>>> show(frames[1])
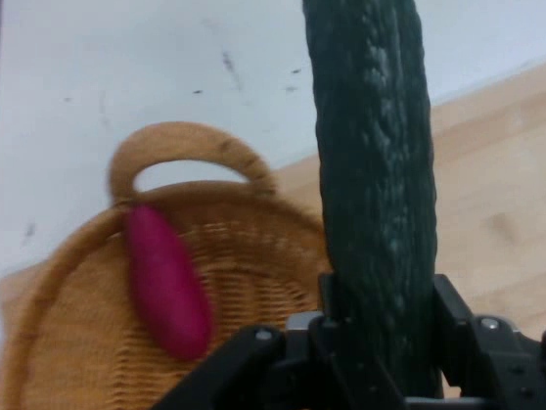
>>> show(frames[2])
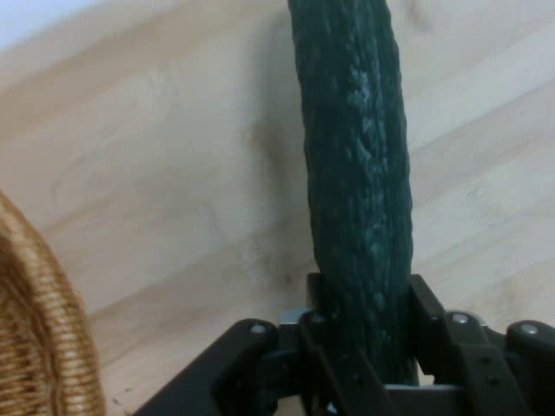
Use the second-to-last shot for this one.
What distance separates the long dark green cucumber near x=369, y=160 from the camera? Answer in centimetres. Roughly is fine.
It's about 15 centimeters away.
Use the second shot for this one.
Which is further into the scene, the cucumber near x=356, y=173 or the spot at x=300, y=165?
the spot at x=300, y=165
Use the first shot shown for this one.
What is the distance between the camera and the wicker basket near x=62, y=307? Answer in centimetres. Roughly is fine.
It's about 39 centimeters away.
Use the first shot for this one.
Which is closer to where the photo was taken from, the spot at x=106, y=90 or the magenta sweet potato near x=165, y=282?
The magenta sweet potato near x=165, y=282 is nearer the lens.
